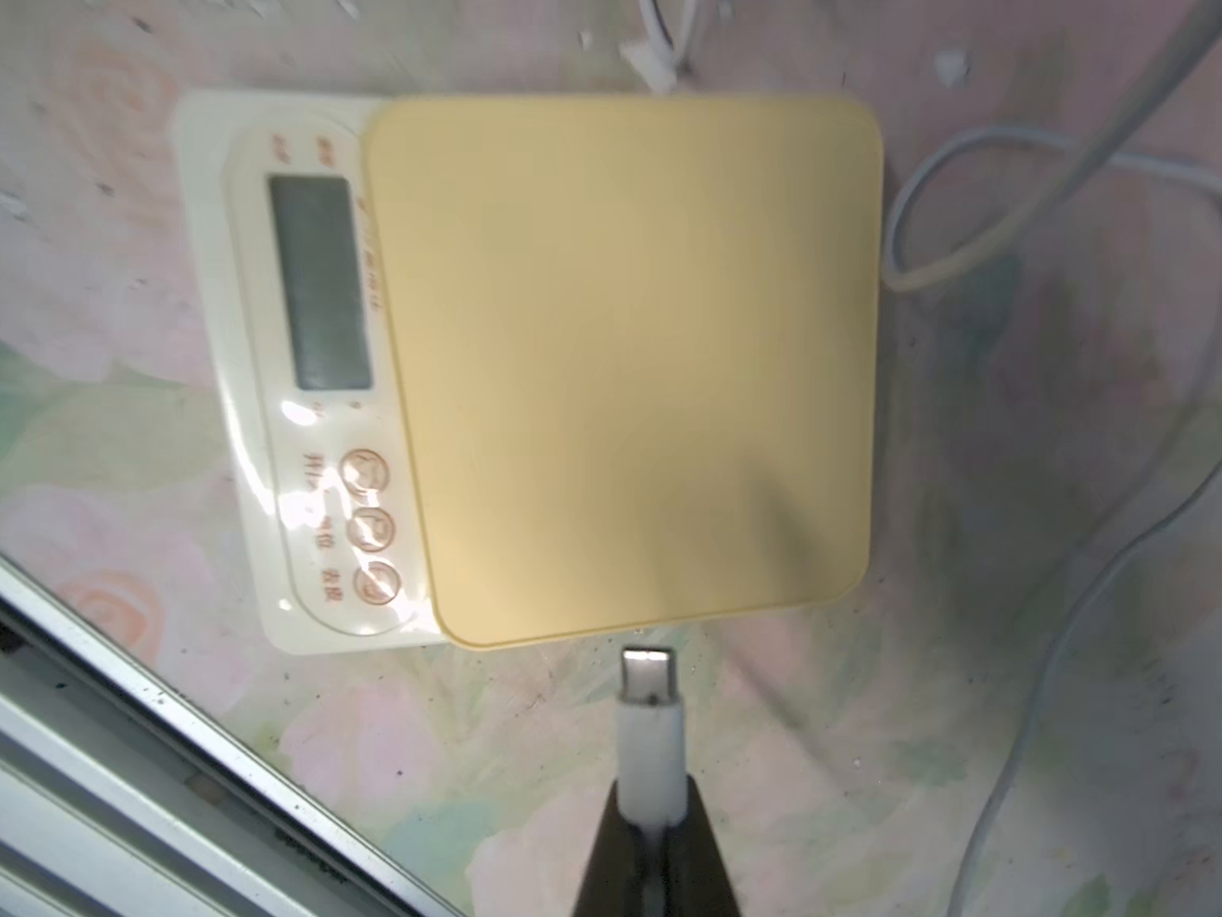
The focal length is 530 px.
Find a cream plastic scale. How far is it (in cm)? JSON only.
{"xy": [541, 308], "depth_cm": 13.4}
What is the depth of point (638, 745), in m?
0.08
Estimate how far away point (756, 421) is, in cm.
14.9
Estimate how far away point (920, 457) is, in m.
0.20
